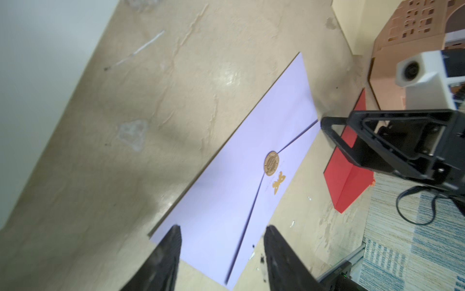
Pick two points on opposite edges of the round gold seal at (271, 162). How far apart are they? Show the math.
Real span ≈ 2.5 cm
Endpoints: (268, 175), (274, 151)
Span in the image = √((274 - 268)² + (175 - 151)²) = 25 px
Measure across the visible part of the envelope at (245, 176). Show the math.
Real span ≈ 22.1 cm
Endpoints: (190, 264), (307, 78)
Span in the image = √((307 - 190)² + (264 - 78)²) = 220 px
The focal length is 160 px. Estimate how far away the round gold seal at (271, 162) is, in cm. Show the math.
Distance from the camera = focal length · real span / span in the image = 160 · 2.5 / 25 = 16.0 cm
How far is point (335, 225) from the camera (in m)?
0.336
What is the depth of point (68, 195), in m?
0.080
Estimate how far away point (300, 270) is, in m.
0.067
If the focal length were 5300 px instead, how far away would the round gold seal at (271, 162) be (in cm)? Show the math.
Distance from the camera = focal length · real span / span in the image = 5300 · 2.5 / 25 = 530.0 cm
